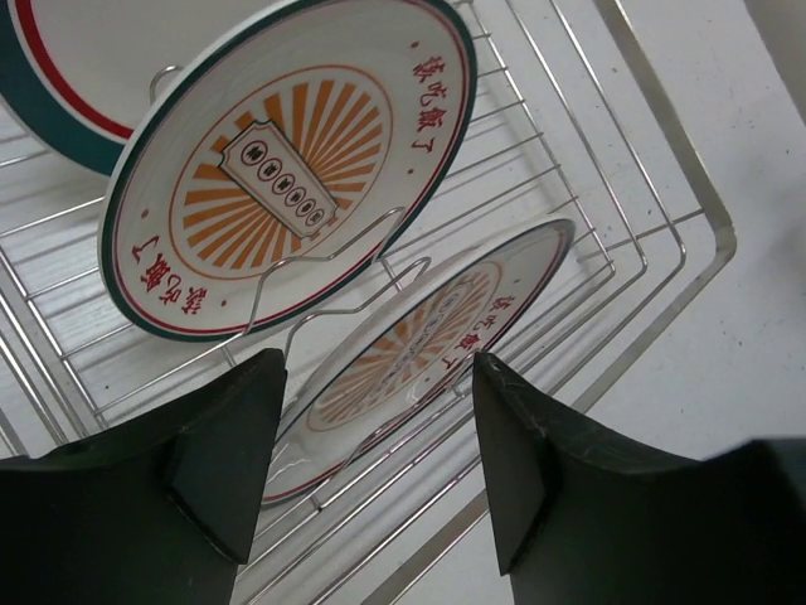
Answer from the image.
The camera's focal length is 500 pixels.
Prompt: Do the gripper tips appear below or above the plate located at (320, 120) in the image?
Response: below

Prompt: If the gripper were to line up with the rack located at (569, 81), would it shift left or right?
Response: right

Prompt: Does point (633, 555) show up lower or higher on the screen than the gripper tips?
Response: lower

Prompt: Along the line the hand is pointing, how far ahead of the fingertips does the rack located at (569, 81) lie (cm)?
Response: about 38.8 cm

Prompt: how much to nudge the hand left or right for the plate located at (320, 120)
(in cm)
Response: left: 2.4 cm

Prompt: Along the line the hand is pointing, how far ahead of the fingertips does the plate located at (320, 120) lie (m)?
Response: about 0.098 m

